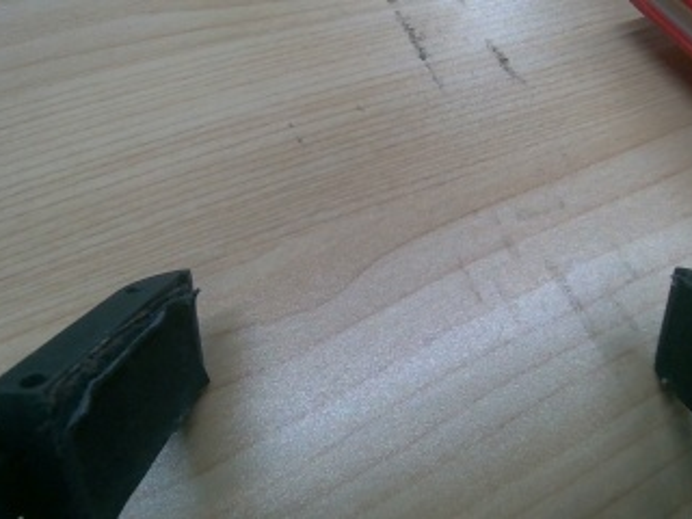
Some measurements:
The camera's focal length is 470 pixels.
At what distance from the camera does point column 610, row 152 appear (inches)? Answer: ~4.6 inches
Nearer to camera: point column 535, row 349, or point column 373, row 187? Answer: point column 535, row 349
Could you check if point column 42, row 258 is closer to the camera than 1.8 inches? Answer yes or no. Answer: no
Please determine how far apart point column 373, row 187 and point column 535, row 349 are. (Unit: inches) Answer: ~2.1 inches
